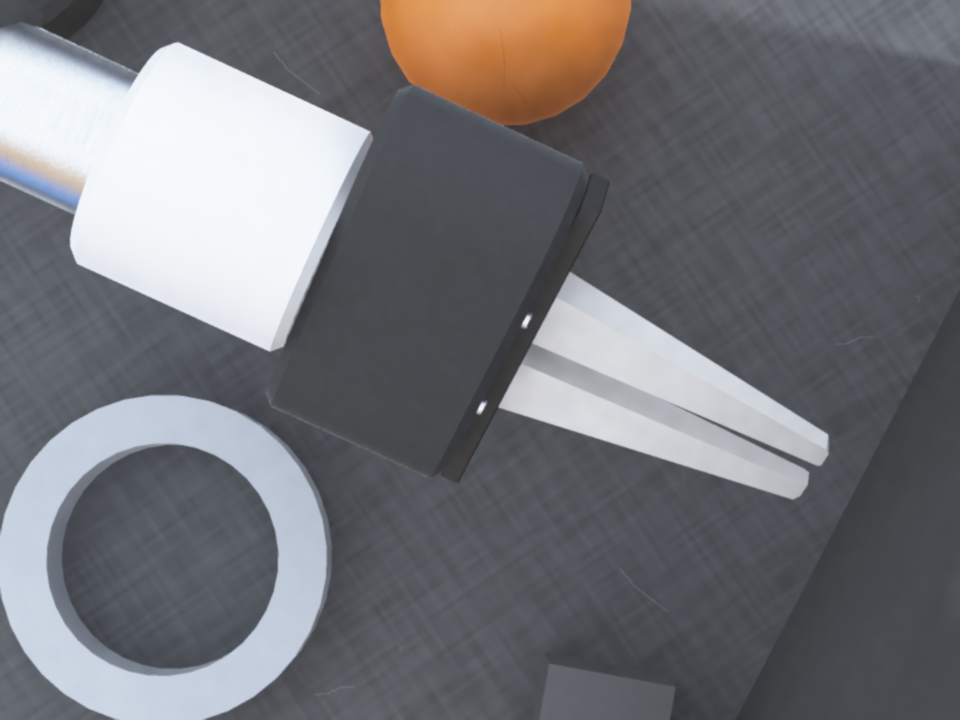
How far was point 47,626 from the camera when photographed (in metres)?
0.627

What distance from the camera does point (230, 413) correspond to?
63.2cm

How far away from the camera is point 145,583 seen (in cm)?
65.2

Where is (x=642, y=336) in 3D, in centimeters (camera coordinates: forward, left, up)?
(55.1, -4.7, 0.7)

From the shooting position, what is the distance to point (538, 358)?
1.849 feet

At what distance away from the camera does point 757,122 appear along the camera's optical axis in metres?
0.663

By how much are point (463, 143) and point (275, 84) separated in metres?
0.161

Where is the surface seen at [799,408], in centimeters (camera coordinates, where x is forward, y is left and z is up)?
(65.7, -10.9, -1.7)

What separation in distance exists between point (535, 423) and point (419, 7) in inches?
5.85

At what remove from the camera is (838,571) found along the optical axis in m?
0.613

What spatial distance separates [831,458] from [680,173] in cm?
11.1

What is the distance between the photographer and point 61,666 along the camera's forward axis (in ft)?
2.054

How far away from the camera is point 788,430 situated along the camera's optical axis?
55.7cm

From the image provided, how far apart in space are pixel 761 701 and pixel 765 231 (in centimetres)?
16.0

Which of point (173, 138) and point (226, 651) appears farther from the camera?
point (226, 651)

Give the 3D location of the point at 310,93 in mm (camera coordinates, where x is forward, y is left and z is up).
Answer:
(663, 59, 92)

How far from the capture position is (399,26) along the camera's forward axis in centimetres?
60.8

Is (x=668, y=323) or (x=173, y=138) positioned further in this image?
(x=668, y=323)

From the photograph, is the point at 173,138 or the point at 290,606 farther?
the point at 290,606

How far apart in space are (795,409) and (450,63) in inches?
6.70

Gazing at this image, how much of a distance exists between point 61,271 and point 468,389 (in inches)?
7.20
